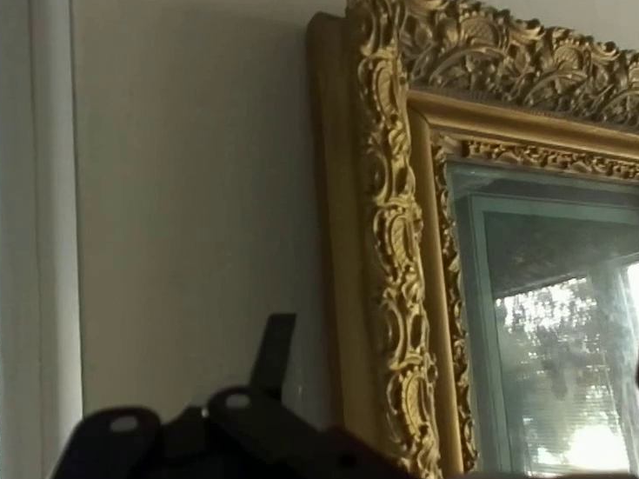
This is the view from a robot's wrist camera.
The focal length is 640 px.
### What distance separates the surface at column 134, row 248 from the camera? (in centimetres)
24.0 cm.

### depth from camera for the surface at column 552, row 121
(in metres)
0.323 m.

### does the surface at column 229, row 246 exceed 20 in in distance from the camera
No.

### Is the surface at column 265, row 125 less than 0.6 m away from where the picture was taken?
Yes.

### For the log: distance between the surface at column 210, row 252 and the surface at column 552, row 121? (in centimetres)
18.8 cm.

